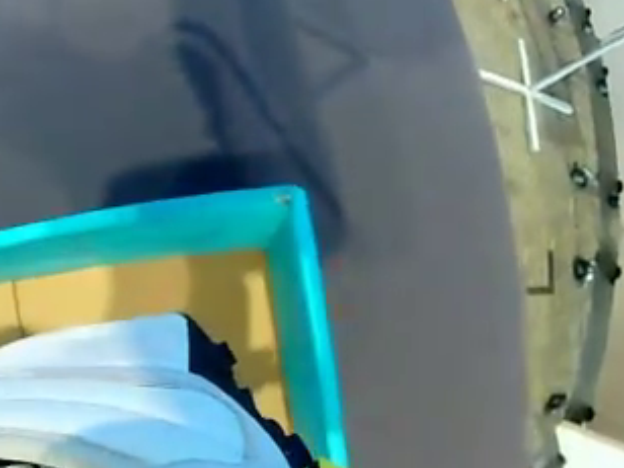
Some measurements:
Between the surface at column 535, row 355 and the surface at column 614, row 84, the distance is 3.7 ft.
The depth of the surface at column 580, row 452 is 3.3 ft.
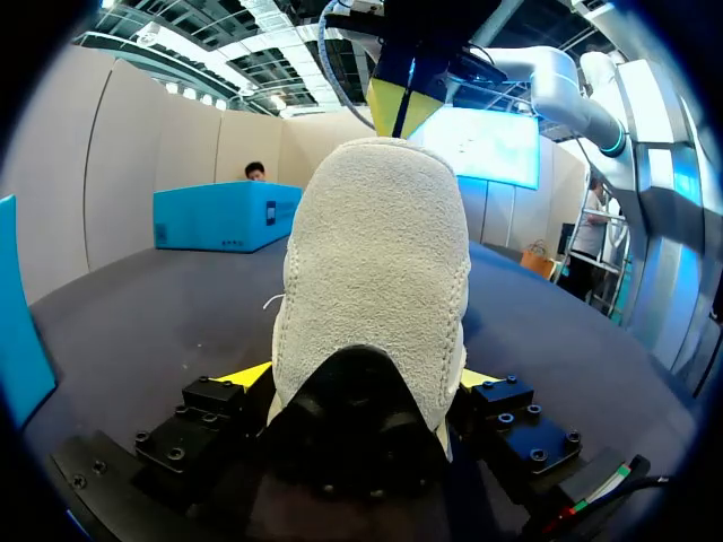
Between the surface at column 263, row 392 and the surface at column 489, row 199, the distance is 7.8 ft.
The depth of the surface at column 456, row 151 is 5.6 ft.
